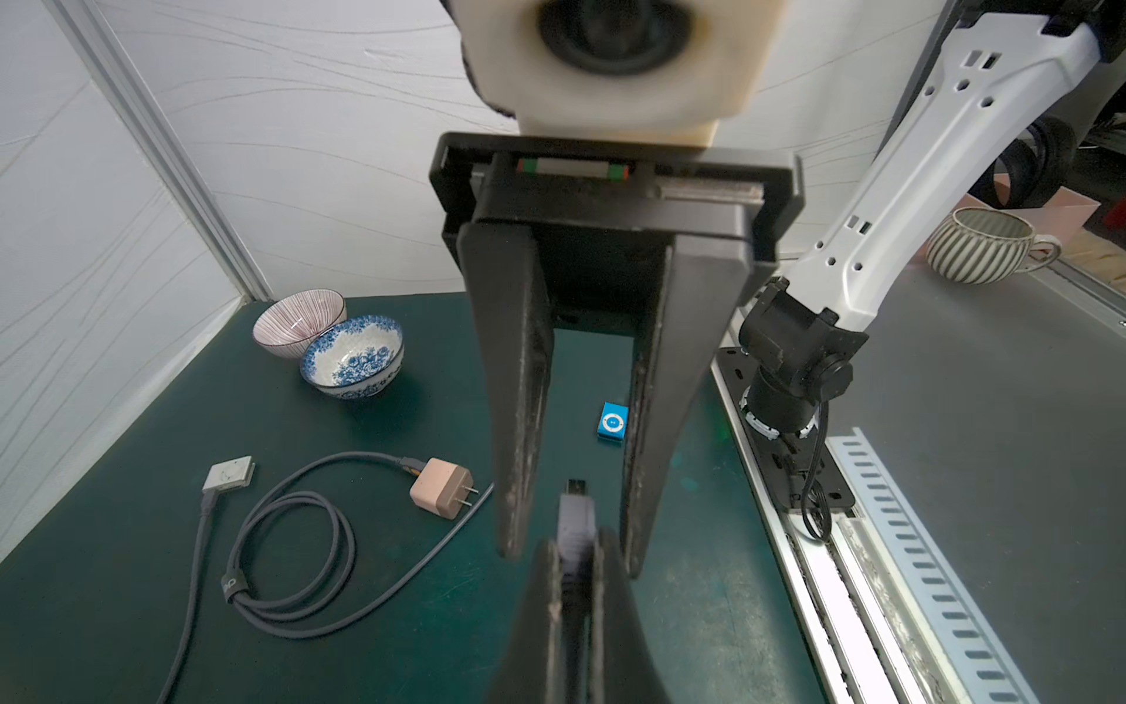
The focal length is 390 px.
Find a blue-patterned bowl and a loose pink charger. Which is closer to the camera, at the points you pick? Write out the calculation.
Blue-patterned bowl: pixel (352, 357), depth: about 52.0 cm
Loose pink charger: pixel (443, 487), depth: about 37.1 cm
Comparison: 37.1 < 52.0
Closer to the camera: loose pink charger
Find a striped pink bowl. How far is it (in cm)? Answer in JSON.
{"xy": [298, 320], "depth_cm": 55.6}
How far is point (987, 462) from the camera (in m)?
0.379
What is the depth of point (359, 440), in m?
0.449
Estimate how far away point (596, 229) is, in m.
0.100
